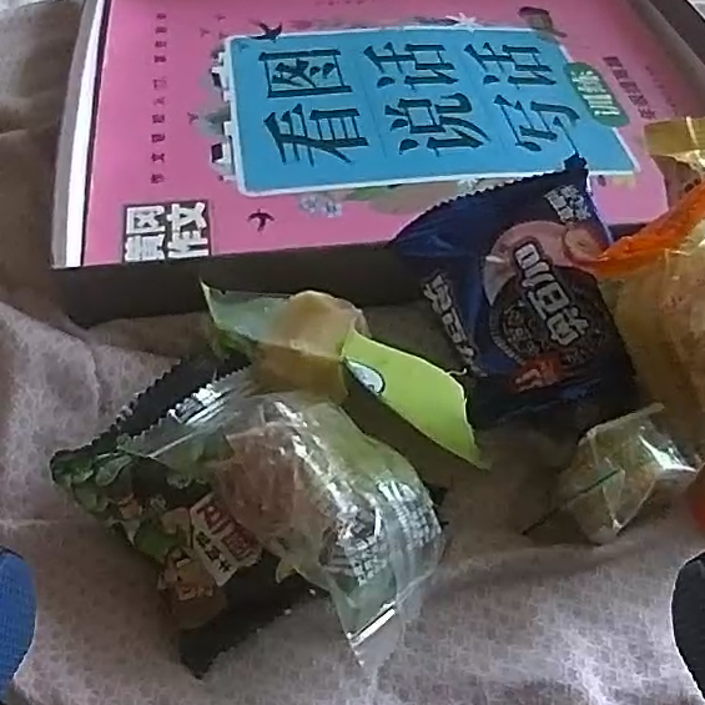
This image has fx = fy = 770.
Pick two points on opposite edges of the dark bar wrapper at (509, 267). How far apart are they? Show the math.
Actual size ≈ 6.8 cm
Endpoints: (485, 192), (555, 407)
Size in the image = √((555 − 485)² + (407 − 192)²) = 226 px
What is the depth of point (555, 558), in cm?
20.8
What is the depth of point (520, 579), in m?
0.204
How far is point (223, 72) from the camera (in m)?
0.333
